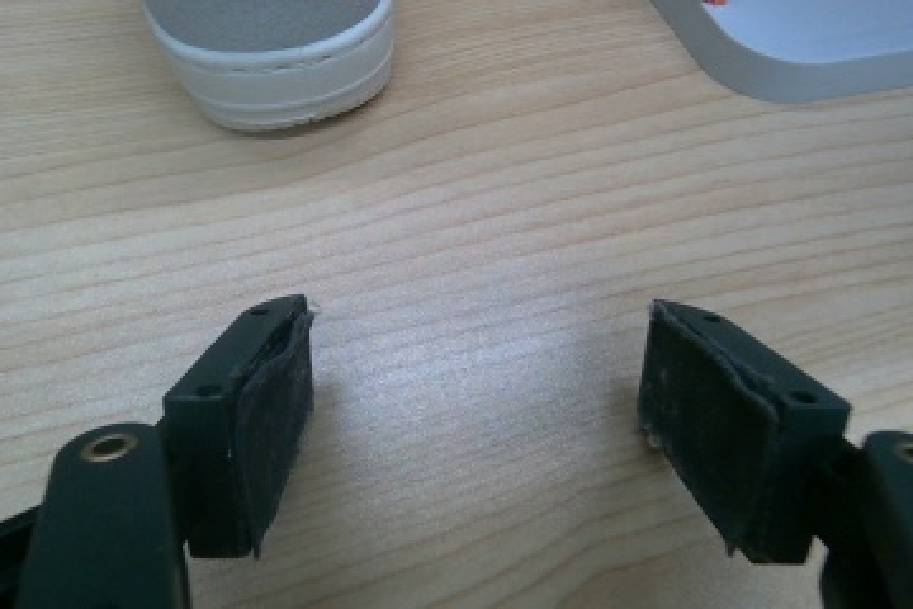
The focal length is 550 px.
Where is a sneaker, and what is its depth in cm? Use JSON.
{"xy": [282, 62], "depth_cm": 12.4}
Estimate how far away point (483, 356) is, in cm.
11.3
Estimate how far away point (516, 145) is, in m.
0.142
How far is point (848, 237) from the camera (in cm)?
12.8
